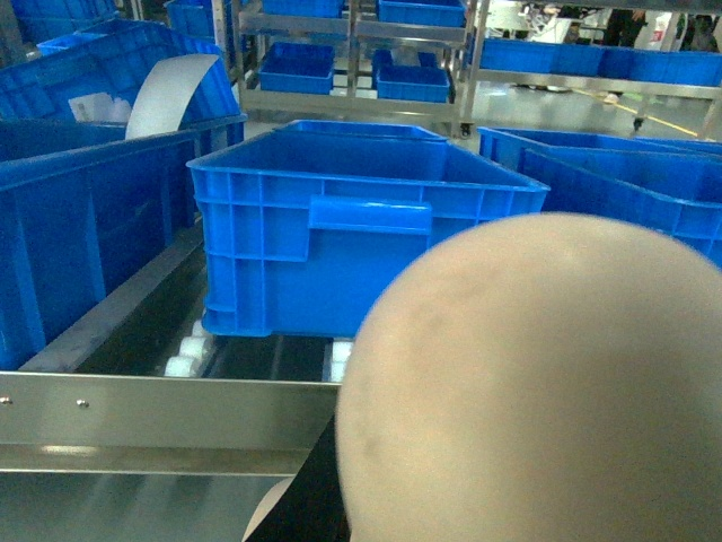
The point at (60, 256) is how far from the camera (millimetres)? 405 mm
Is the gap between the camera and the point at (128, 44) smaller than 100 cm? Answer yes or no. Yes
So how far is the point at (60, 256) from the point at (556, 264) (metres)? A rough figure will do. 0.46 m
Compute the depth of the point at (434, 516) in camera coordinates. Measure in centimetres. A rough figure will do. 6 cm
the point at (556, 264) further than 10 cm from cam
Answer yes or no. No
